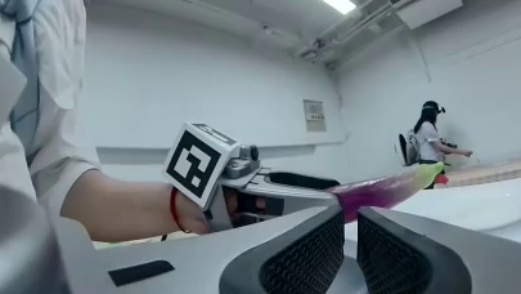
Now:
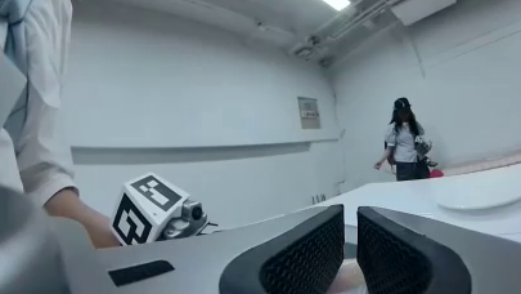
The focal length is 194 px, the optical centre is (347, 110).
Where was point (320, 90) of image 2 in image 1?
[326, 93]
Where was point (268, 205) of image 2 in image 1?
hidden
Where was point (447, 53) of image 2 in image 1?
[453, 57]
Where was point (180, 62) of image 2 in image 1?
[187, 65]
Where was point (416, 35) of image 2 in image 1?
[422, 38]
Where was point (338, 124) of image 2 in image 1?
[344, 127]
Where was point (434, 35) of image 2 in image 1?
[440, 38]
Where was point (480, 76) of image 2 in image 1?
[486, 80]
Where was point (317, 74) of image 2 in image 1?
[322, 77]
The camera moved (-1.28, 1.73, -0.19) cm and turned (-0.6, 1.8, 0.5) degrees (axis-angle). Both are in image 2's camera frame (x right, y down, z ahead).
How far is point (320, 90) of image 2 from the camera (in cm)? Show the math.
Match in image 1: (326, 93)
Lens distortion: small
Corrected for the turn = (326, 93) rotated by (0.6, -1.8, -0.5) degrees = (320, 91)
Parallax in y = 91 - 90 = 1 px, too small to triangulate
Depth ~ 358.1 cm
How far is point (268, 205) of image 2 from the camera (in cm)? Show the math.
Match in image 1: hidden, so can't triangulate
Depth ~ 226.8 cm
